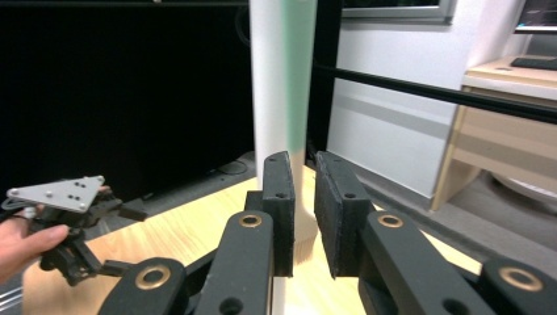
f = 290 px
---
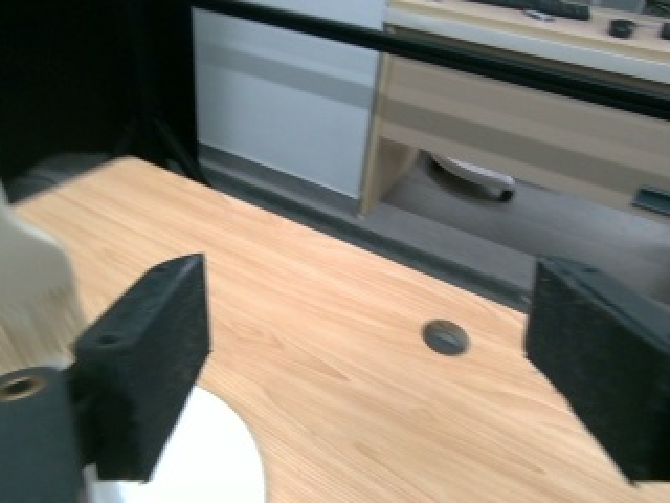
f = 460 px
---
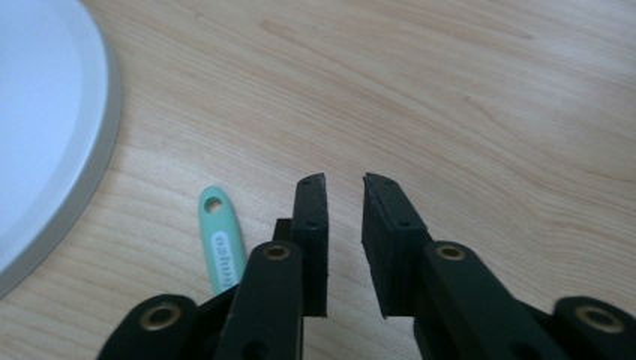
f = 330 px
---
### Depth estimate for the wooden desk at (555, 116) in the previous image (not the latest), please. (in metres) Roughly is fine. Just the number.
1.3

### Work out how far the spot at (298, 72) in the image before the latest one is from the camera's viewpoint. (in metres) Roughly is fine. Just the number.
1.6

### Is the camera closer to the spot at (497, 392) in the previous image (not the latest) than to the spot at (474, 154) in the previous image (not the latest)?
yes

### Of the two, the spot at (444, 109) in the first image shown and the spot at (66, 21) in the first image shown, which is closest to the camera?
spot at (66, 21) in the first image shown

